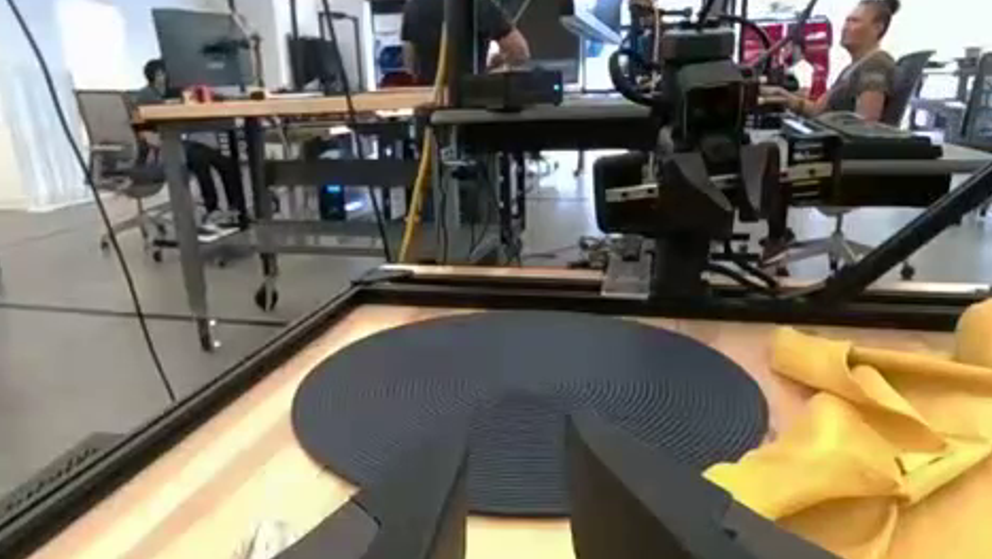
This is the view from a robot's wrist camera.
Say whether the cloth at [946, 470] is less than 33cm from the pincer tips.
No.
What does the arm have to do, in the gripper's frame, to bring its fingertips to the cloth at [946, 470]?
Right by 29.5cm / down by 17.5cm / forward by 27.6cm.
